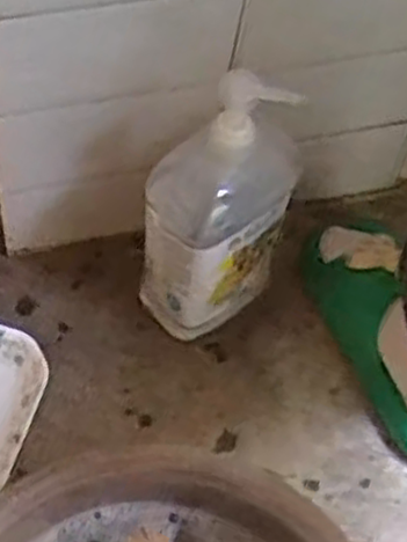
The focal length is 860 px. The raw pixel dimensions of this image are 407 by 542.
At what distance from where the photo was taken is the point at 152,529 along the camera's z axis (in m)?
0.662

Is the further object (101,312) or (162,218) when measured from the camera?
(101,312)

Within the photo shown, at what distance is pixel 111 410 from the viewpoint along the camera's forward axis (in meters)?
0.758

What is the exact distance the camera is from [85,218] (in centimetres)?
80.5

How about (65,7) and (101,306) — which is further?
(101,306)

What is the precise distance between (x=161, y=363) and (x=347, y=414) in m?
0.173

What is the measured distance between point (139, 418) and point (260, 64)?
1.041ft

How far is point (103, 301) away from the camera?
81.7 centimetres

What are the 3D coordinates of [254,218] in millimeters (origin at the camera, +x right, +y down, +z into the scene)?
(40, -41, 686)

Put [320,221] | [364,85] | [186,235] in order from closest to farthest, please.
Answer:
1. [186,235]
2. [364,85]
3. [320,221]

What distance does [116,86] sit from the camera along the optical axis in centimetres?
66.4

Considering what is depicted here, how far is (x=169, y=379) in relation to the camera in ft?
2.557

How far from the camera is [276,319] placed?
0.829 meters

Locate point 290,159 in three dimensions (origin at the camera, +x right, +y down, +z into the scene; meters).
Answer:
(0.066, -0.085, 0.672)

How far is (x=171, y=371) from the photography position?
786mm

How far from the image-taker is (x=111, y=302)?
0.817 m

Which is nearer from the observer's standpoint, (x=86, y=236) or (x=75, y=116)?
(x=75, y=116)

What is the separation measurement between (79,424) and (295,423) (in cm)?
19.4

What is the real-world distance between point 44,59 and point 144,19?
77 millimetres

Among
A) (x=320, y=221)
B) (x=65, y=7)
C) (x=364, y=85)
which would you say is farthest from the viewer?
(x=320, y=221)

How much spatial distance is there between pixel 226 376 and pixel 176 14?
1.088ft

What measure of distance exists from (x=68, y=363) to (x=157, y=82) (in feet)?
0.873

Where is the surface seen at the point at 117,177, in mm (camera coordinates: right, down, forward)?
(-77, -83, 772)
